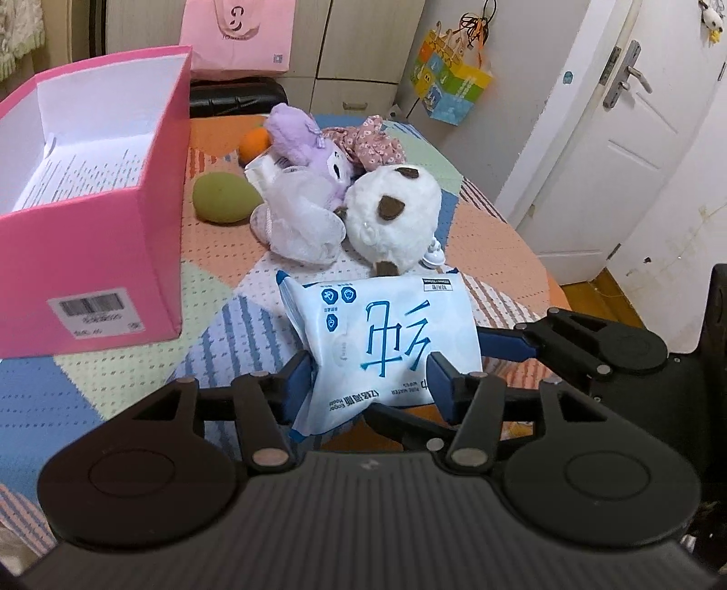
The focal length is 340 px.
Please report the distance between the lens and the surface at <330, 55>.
96.2 centimetres

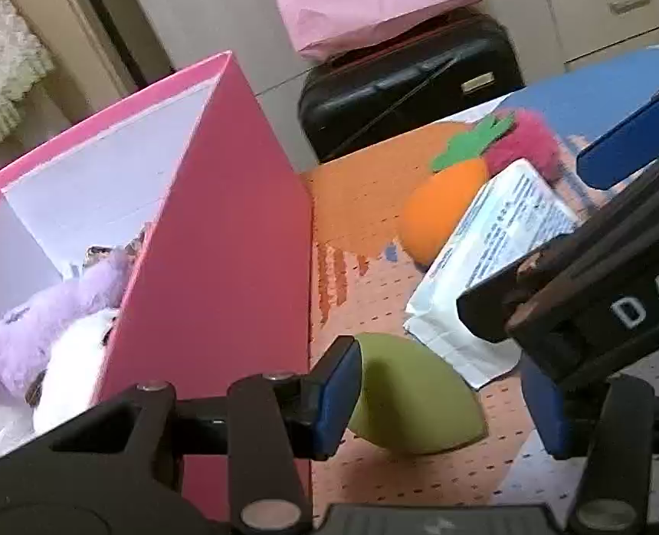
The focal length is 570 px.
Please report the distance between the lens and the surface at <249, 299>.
22.9 centimetres

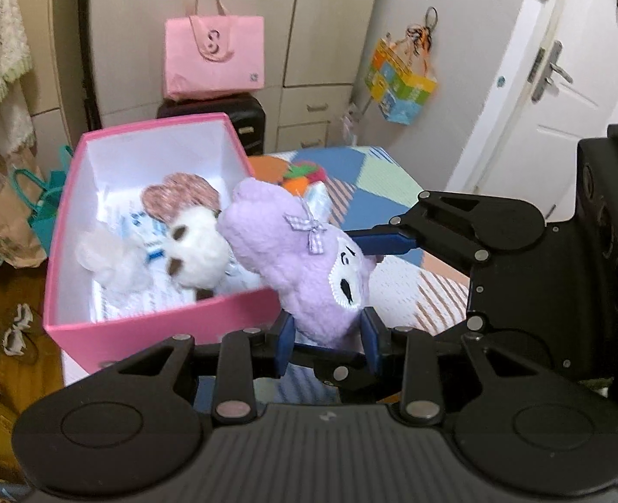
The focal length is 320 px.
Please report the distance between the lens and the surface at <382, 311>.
36.4 centimetres

